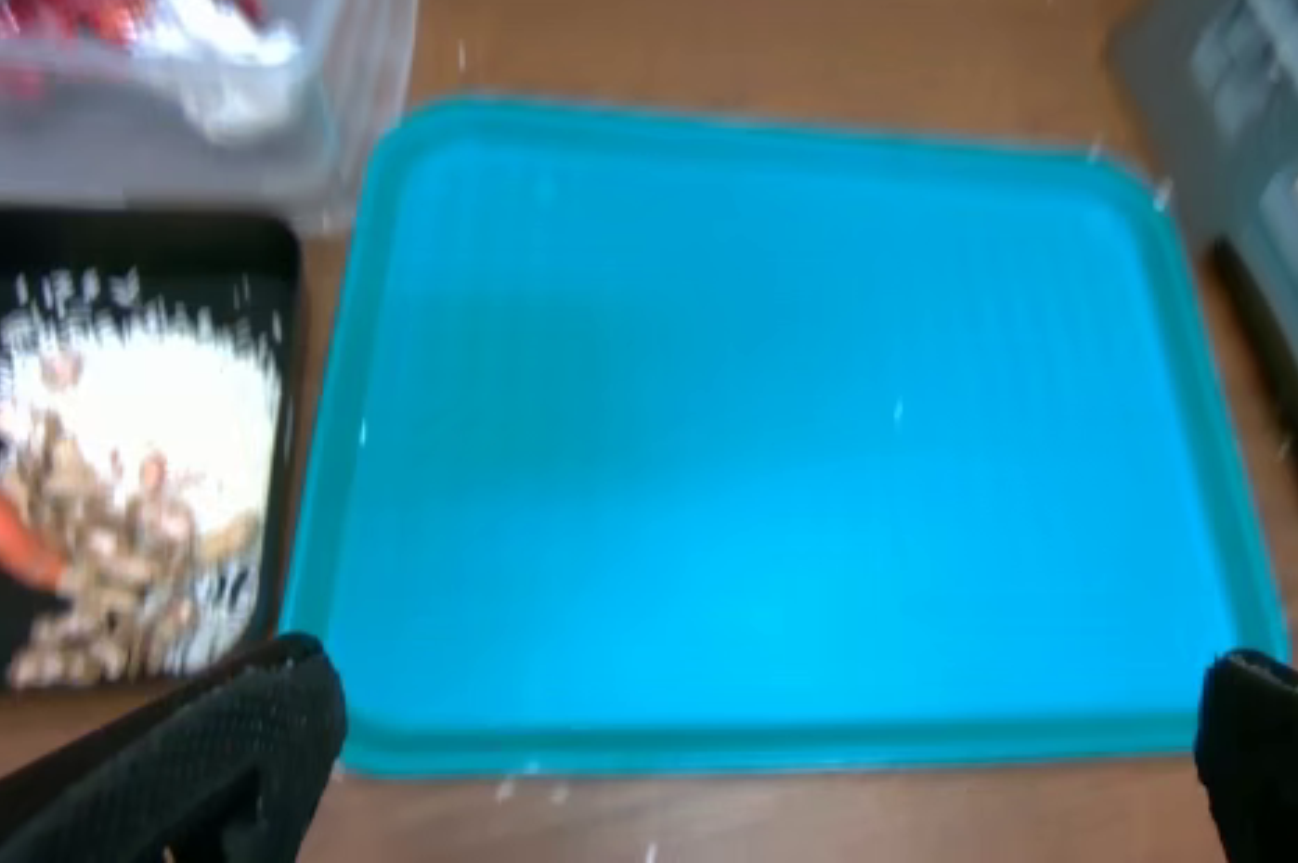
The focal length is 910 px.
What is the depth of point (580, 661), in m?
0.350
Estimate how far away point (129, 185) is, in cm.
39.6
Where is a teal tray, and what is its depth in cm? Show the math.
Position in the image: (778, 502)
Edges: (316, 440), (1229, 427)
Span in pixels = √((1229 − 316)² + (440 − 427)²) = 913 px
Real span ≈ 40.8 cm
Depth = focal length × real span ÷ span in pixels = 910 × 40.8 ÷ 913 = 40.7 cm
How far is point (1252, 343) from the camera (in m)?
0.485
